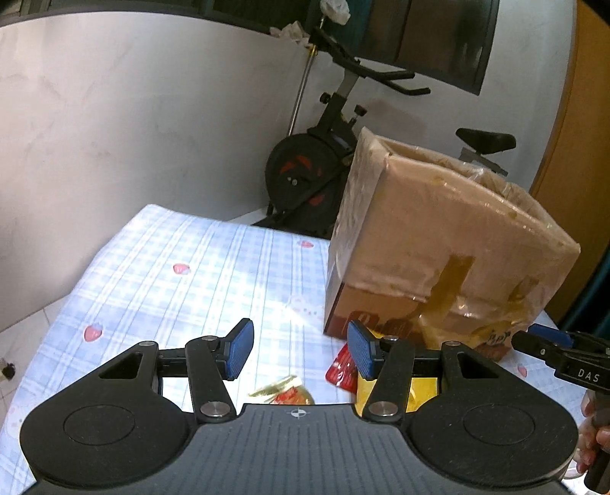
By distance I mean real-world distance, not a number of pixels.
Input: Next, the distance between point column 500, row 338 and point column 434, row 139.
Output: 113.3 cm
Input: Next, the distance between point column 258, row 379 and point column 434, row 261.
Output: 21.1 cm
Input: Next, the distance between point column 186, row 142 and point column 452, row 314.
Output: 109.4 cm
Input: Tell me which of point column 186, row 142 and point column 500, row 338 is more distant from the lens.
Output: point column 186, row 142
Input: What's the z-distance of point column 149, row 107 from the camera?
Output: 79.7 cm
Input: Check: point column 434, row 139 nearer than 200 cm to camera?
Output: yes
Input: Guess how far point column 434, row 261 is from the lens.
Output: 26.2 cm
